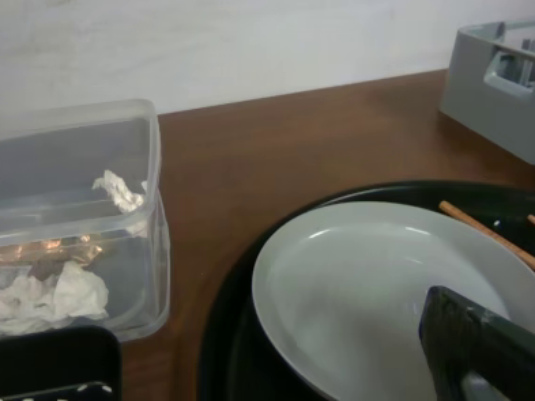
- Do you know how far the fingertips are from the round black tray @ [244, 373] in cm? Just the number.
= 20.0
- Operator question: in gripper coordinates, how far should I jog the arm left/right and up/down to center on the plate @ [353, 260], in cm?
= 11.1 to the right, then 15.0 down
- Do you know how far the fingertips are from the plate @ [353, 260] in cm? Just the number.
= 27.5
